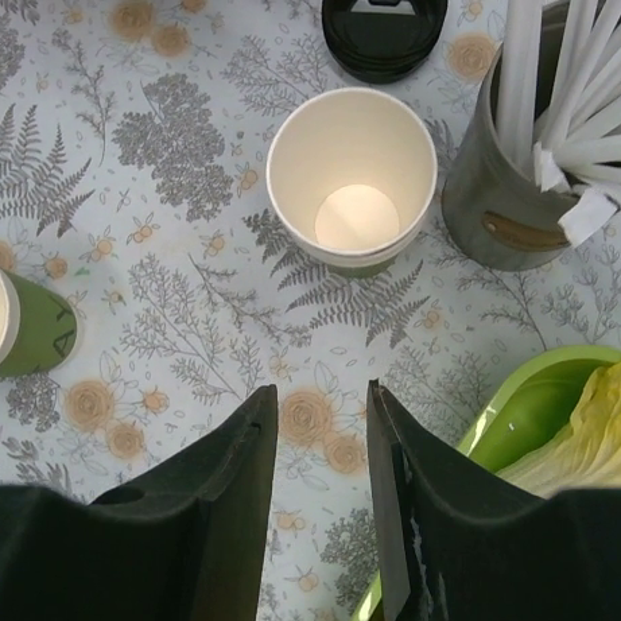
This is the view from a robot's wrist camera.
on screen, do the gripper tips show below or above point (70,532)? Above
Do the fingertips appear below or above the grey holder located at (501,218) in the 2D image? Below
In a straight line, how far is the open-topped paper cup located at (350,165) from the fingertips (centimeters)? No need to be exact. 23 cm
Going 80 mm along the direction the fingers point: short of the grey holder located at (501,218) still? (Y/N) Y
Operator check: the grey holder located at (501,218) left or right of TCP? Right
